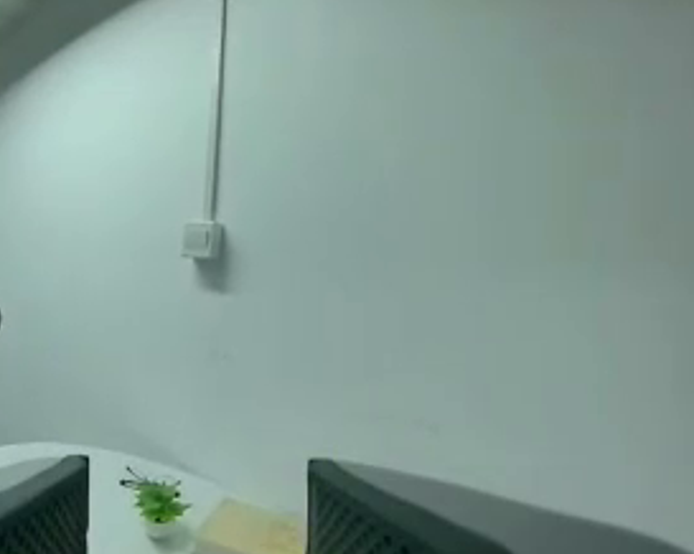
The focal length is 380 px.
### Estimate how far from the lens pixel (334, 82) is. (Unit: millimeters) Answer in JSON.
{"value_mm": 753}

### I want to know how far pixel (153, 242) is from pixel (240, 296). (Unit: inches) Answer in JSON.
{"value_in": 11.7}

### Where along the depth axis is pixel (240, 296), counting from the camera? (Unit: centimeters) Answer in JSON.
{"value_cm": 80.2}

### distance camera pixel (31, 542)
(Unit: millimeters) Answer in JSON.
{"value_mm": 59}

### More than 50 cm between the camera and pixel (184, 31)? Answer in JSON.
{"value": true}

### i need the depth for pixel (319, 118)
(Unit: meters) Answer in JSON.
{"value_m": 0.762}

